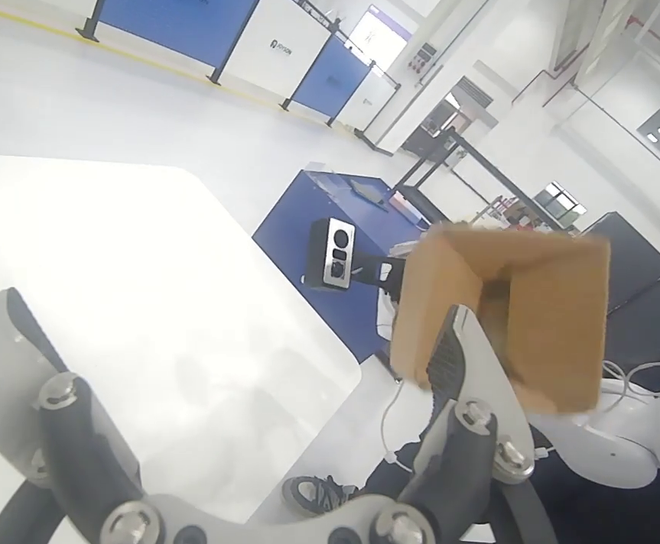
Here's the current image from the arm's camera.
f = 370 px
How far is the carton at [513, 317] from the spot at pixel [211, 157] in meters? Digits only.
2.72
For the spot at pixel [282, 84] and the carton at [513, 317], how much farther from the camera is the first in meters? Digits only.
4.24
Estimate the distance that separates the spot at pixel [596, 80] and the spot at pixel [80, 40]. In meters, please. Digits only.
7.16
